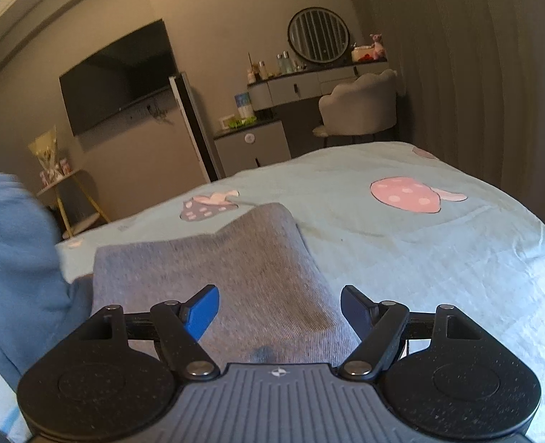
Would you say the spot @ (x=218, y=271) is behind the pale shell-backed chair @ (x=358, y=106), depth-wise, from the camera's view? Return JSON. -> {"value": false}
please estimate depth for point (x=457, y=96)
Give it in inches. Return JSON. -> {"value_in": 32.9}
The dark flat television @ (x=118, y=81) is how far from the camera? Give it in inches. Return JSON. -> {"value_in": 57.6}
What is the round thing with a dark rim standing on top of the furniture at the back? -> a round mirror
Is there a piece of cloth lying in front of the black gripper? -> Yes, a greyish-brown piece of cloth is lying there.
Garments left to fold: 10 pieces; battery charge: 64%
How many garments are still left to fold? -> 10 pieces
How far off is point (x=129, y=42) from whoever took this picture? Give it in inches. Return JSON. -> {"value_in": 53.3}
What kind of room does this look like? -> It looks like a bedroom.
